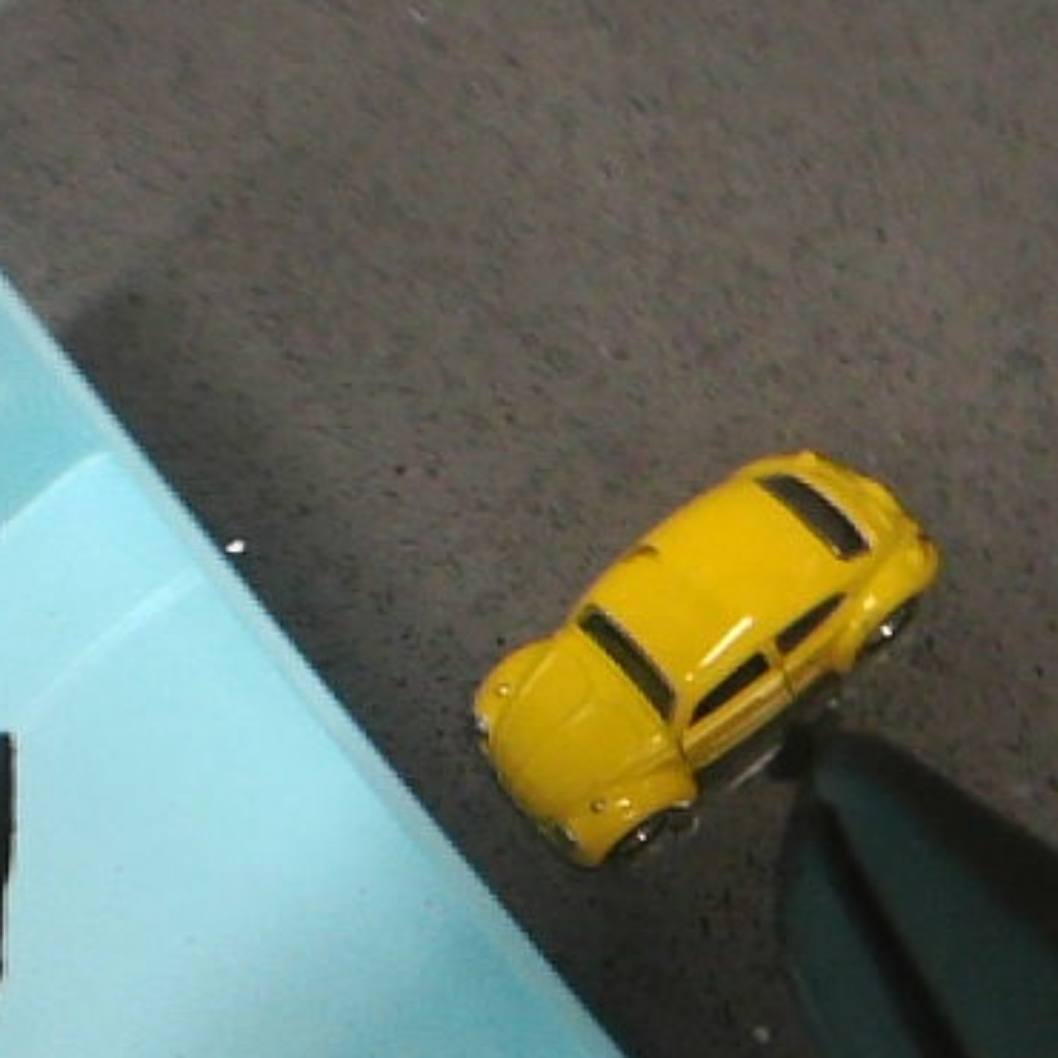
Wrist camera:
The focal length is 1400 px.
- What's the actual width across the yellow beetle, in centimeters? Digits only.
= 5.0
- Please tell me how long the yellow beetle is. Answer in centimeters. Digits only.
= 10.4
